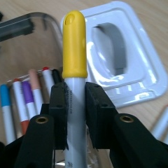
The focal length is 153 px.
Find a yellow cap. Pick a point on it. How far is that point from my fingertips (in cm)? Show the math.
Where the fingertips would meet: at (74, 92), depth ≈ 11.2 cm
Yellow cap: at (75, 45), depth ≈ 10.8 cm
Ahead = object depth − fingertip depth = 10.8 − 11.2 = -0.4 cm
Right of the fingertips ≈ 0.0 cm
Down from the fingertips ≈ -3.4 cm
Distance = √(ahead² + right² + down²) = √((-0.4)² + 0.0² + (-3.4)²) = 3.4 cm
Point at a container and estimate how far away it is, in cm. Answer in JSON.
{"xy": [26, 55], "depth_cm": 27.9}
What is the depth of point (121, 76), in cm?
28.9
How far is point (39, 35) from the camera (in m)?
0.240
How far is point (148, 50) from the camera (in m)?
0.301
